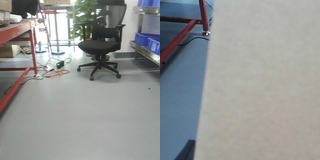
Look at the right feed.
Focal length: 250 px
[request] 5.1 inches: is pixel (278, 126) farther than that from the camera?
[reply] No
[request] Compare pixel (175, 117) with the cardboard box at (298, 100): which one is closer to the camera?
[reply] The cardboard box at (298, 100)
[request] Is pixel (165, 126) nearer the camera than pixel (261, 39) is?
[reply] No
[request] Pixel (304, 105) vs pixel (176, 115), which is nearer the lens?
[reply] Pixel (304, 105)
